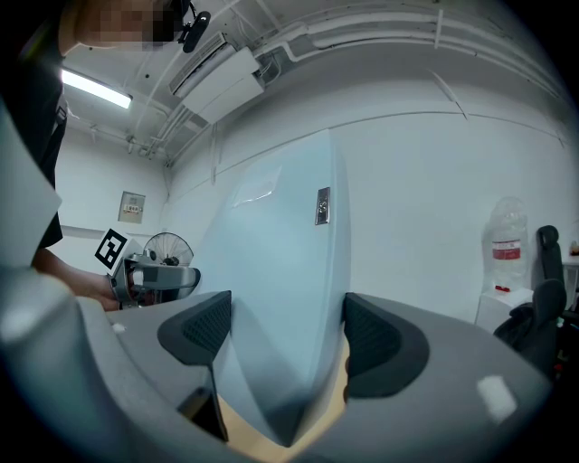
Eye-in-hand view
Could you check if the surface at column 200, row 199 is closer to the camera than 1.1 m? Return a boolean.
False

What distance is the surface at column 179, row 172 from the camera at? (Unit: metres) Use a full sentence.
The camera sees the surface at column 179, row 172 at a depth of 2.22 m.

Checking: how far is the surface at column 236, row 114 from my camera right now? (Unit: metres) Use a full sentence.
Looking through the camera, the surface at column 236, row 114 is about 1.62 m away.

